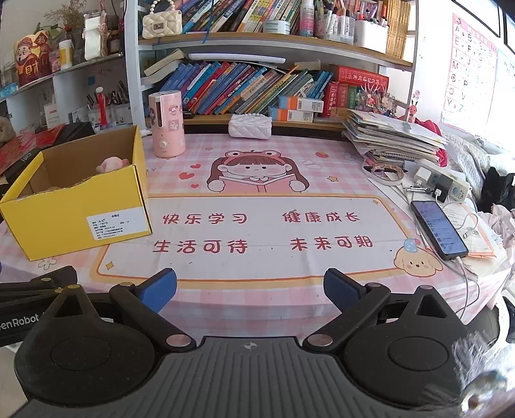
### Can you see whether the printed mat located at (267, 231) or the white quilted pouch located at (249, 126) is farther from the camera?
white quilted pouch

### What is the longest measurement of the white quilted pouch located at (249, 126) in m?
0.122

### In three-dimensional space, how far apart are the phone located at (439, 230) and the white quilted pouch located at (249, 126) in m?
0.544

